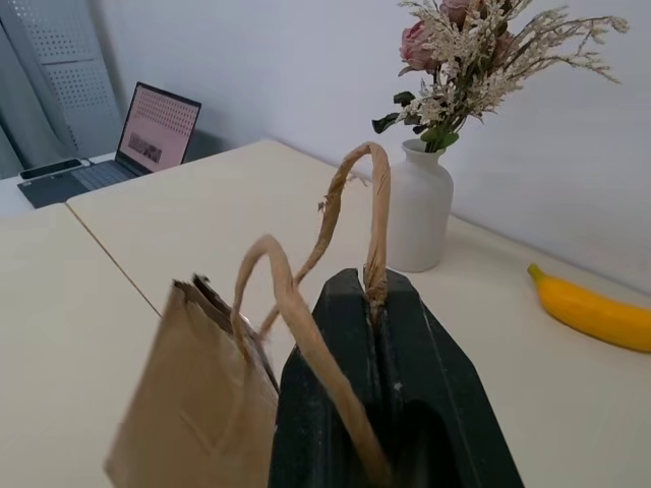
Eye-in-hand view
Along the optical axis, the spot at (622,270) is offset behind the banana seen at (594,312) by 7.1 cm.
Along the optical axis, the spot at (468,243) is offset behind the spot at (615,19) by 21.5 cm.
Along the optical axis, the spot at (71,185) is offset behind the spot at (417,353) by 87.9 cm.
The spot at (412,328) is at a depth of 6.8 cm.
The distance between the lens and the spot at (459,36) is 30.4 cm.
